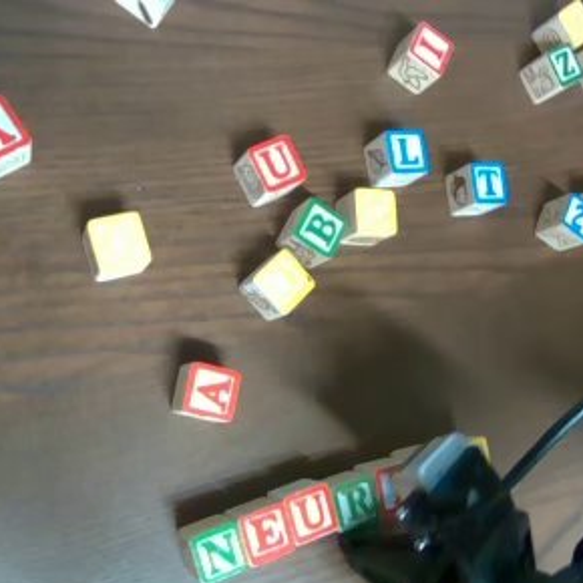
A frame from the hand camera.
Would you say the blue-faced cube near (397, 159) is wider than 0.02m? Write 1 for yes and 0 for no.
1
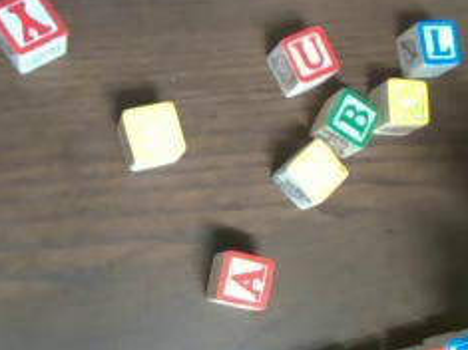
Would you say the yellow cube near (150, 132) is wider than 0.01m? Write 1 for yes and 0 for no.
1
